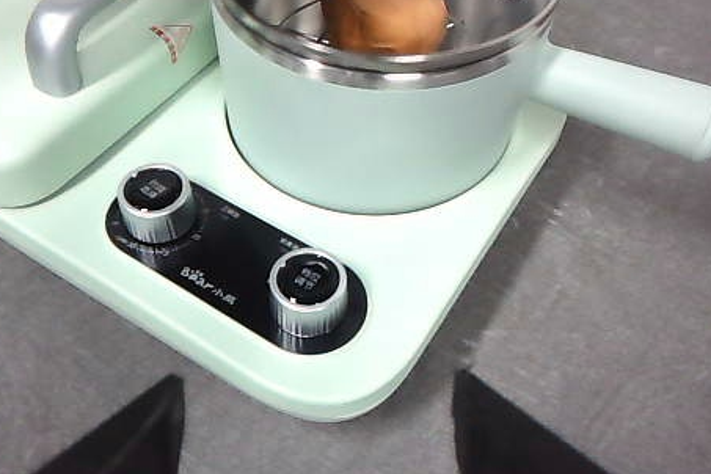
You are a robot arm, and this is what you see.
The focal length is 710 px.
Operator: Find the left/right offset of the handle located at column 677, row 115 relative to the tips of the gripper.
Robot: 6.0 inches right to line up with the handle located at column 677, row 115.
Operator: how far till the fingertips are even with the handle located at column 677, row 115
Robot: About 7.5 inches.
